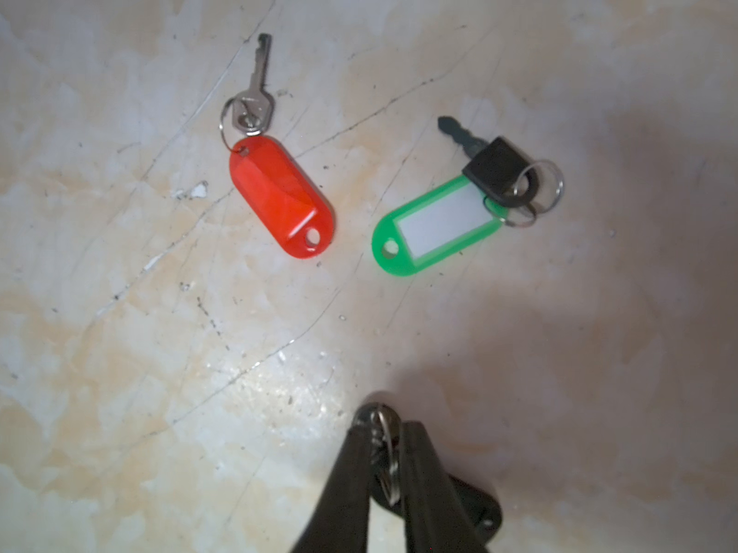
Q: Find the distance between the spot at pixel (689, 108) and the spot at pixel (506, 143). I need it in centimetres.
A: Roughly 6.0 centimetres in a straight line.
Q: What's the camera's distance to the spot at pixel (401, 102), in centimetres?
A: The spot at pixel (401, 102) sits about 11.1 centimetres away.
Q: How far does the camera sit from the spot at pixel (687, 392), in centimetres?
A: Maybe 9.7 centimetres.
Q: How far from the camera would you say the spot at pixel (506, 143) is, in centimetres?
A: It's 10.1 centimetres away.
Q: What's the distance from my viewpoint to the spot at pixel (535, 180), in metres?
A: Roughly 0.099 metres from the viewpoint.
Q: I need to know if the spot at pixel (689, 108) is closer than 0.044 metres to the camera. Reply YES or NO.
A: NO
